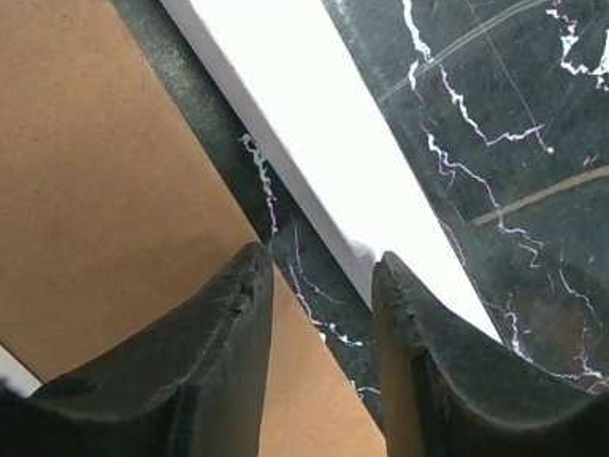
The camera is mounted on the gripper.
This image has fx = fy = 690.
* **the spot at (495, 132) z distance from camera:** 189 mm.
* **depth reading for the spot at (230, 322):** 99 mm.
* **which farther the spot at (249, 249) vs the spot at (297, 330):** The spot at (297, 330).
* **depth at the spot at (84, 186):** 141 mm.
* **farthest of the spot at (286, 119) and the spot at (587, 99):** The spot at (587, 99).
* **3D distance between the spot at (230, 322) and the spot at (297, 330):** 84 mm.
